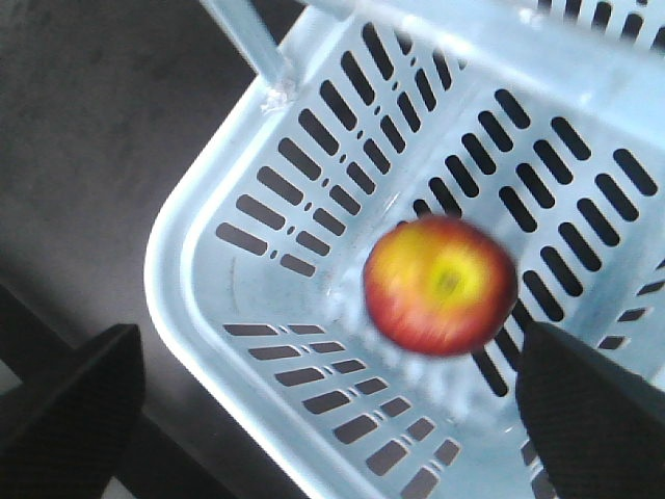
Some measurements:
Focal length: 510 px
To grab the basket near 530,140, do I steer left or right?
right
If the hand keeps moving straight where it points, how far until the fingertips are level with the apple near 440,281? [centimetres]
About 13.0 cm along the axis.
How far does the arm still need to advance before the fingertips are even with the basket near 530,140? [centimetres]
Estimated 22.2 cm.
Is the apple near 440,281 further left than the gripper is?
no
